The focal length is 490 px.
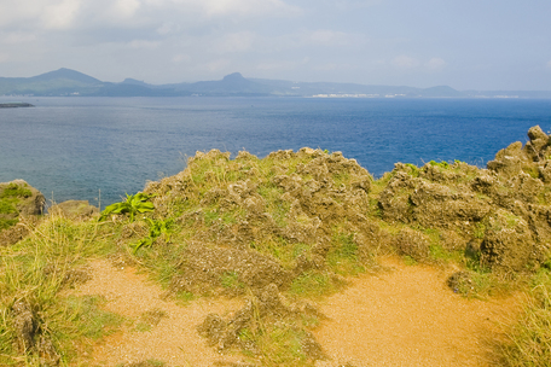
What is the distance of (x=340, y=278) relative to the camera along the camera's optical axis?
838 cm

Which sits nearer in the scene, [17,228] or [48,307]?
[48,307]

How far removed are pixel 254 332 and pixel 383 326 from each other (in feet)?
6.07

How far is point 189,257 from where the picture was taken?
8047 mm

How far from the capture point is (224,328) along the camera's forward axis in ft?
20.9

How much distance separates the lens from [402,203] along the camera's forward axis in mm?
10616

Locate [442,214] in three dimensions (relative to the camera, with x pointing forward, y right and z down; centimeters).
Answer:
(1013, 316, 54)

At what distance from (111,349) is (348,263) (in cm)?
445

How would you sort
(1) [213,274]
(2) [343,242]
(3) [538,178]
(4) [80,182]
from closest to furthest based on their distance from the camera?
(1) [213,274], (2) [343,242], (3) [538,178], (4) [80,182]

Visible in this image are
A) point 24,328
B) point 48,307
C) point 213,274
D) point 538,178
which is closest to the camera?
point 24,328

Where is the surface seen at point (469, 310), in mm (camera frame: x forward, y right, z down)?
(7729, 2713, 1792)

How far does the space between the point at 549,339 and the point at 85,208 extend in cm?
1589

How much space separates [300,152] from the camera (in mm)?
13823

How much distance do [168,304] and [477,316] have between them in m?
4.39

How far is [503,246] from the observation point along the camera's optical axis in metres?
8.60

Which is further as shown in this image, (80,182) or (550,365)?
(80,182)

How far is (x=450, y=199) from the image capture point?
1010 cm

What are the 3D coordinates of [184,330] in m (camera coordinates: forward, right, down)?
(6.56, -1.26, 1.91)

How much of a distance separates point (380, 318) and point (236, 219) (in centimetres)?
314

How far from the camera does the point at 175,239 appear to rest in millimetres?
8890

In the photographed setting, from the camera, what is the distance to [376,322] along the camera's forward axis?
7185mm

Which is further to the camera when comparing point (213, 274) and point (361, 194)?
point (361, 194)

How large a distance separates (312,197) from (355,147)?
51726 millimetres
